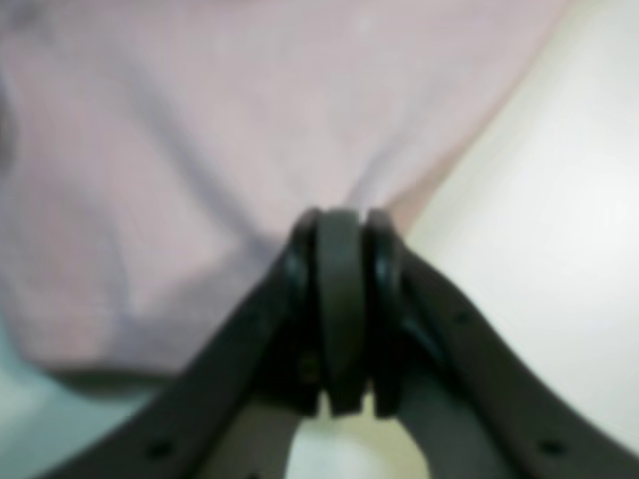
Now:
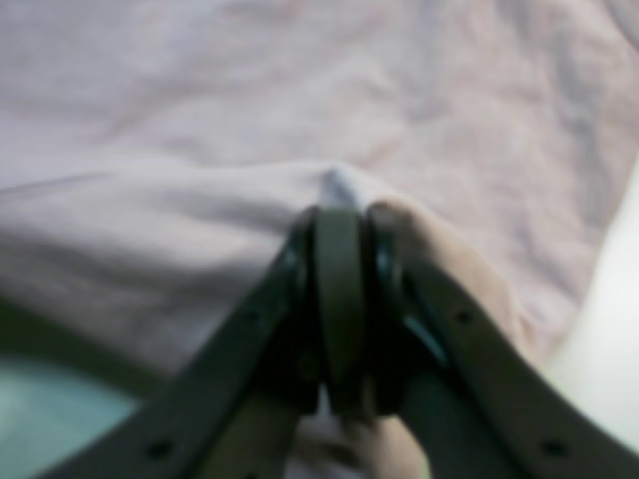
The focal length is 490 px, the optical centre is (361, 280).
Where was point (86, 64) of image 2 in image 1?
out of view
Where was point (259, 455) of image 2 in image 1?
on the gripper
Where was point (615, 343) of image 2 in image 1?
out of view
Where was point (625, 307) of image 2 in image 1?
out of view
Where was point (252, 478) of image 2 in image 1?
on the gripper
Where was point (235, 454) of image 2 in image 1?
on the gripper
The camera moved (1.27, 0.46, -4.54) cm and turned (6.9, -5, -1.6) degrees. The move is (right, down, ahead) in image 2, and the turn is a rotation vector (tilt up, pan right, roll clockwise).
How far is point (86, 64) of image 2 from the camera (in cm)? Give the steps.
Match in image 1: out of view, so can't triangulate
Depth: about 16.7 cm
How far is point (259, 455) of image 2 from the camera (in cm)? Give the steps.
Match in image 1: it moves with the camera, so can't triangulate
Depth: about 7.7 cm
